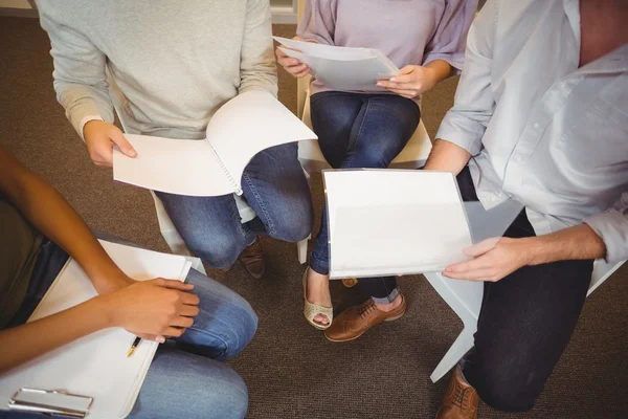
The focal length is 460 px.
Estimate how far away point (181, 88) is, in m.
1.147
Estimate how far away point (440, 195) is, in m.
0.920
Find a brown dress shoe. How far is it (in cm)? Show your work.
Position in the image: (361, 321)
Edges: (324, 334), (405, 304)
Size in the image = √((405 - 324)² + (334 - 304)²) = 86 px
True size ≈ 25.6 cm
Depth = focal length · true size / size in the image = 460 · 25.6 / 86 = 136.9 cm
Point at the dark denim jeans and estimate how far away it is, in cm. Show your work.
Position in the image: (522, 323)
Edges: (510, 411), (524, 212)
Size in the image = √((524 - 510)² + (411 - 212)²) = 199 px
True size ≈ 41.5 cm
Depth = focal length · true size / size in the image = 460 · 41.5 / 199 = 95.9 cm
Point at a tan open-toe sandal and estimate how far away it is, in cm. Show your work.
Position in the image: (315, 308)
Edges: (304, 272), (324, 329)
Size in the image = √((324 - 304)² + (329 - 272)²) = 60 px
True size ≈ 17.6 cm
Depth = focal length · true size / size in the image = 460 · 17.6 / 60 = 134.9 cm
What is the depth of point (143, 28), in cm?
104.4
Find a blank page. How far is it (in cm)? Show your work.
Position in the image: (394, 222)
Edges: (329, 220), (468, 225)
Size in the image = √((468 - 329)² + (225 - 220)²) = 139 px
True size ≈ 26.7 cm
Depth = focal length · true size / size in the image = 460 · 26.7 / 139 = 88.4 cm
